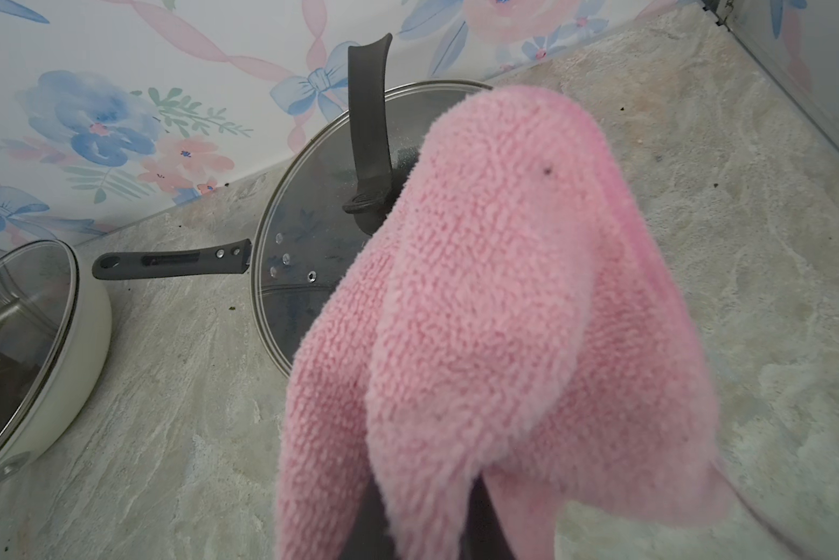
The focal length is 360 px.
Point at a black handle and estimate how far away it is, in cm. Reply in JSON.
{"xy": [221, 259], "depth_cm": 38.0}
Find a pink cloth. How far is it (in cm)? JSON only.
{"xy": [501, 354], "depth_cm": 7.1}
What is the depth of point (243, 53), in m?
0.45
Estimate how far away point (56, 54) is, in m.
0.41
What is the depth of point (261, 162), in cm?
57.8
